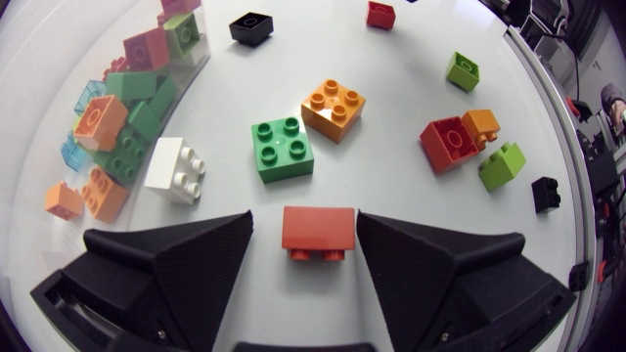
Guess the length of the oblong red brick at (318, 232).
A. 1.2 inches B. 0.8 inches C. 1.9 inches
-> A.
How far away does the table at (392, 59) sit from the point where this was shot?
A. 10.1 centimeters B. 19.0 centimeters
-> B.
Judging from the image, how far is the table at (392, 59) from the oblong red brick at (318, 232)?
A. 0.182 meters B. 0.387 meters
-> A.
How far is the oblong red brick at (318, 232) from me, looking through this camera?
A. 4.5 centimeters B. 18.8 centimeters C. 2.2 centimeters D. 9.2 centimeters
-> D.
